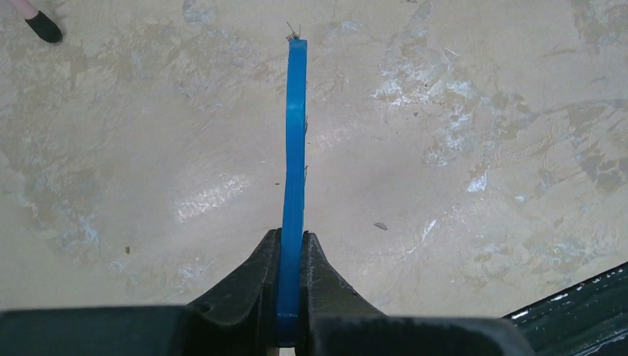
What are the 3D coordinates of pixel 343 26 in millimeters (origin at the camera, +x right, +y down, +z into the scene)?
(30, -156, 359)

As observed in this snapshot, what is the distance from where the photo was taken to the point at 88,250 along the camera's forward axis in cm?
35.3

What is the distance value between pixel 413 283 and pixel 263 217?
6.74 inches

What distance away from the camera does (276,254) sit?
114 millimetres

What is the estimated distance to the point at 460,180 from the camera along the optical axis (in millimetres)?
362

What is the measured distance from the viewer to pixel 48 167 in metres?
0.35

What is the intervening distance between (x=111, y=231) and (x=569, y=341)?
493mm

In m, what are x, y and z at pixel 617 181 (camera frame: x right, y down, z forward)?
(0.322, 0.004, 0.366)

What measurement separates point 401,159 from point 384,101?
0.203 ft

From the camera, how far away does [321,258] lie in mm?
110

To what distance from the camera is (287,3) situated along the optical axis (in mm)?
357

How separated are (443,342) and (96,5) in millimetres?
443

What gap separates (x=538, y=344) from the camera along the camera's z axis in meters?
0.36

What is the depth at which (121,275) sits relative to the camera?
0.35 m

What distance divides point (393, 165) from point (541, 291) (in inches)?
8.20

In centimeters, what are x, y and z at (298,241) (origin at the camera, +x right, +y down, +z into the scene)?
(-0.6, 2.2, 12.1)

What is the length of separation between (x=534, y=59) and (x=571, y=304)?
261 millimetres

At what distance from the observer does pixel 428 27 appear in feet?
1.18
